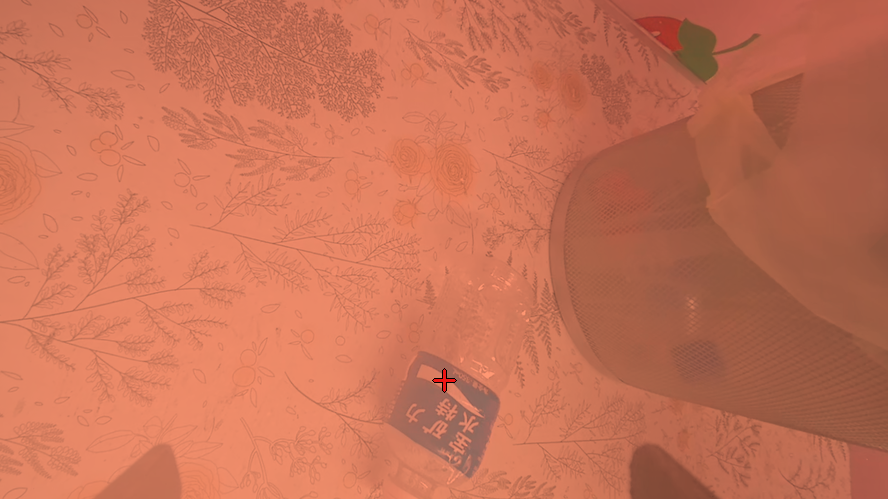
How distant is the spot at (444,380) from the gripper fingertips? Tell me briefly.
Something like 17.5 cm.
